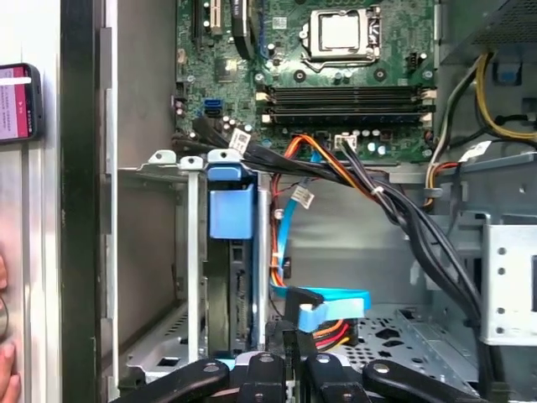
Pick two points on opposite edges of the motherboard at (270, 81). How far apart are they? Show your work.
Real size ≈ 24.3 cm
Edge pixels: (176, 81), (434, 81)
Size in the image = 434 − 176 = 258 px
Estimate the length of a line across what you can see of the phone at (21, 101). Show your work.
Real size ≈ 7.9 cm
Edge pixels: (21, 63), (21, 141)
Size in the image = 141 − 63 = 78 px
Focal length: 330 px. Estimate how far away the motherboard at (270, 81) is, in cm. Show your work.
Distance from the camera = focal length × real size ÷ size in the image = 330 × 24.3 ÷ 258 = 31.1 cm
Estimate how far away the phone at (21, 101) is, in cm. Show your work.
Distance from the camera = focal length × real size ÷ size in the image = 330 × 7.9 ÷ 78 = 33.4 cm
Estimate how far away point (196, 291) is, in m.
0.184
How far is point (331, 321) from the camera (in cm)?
17.9
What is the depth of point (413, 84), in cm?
30.6
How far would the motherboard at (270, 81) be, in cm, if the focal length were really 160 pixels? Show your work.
Distance from the camera = focal length × real size ÷ size in the image = 160 × 24.3 ÷ 258 = 15.1 cm
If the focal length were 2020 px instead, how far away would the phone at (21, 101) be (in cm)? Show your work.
Distance from the camera = focal length × real size ÷ size in the image = 2020 × 7.9 ÷ 78 = 204.6 cm
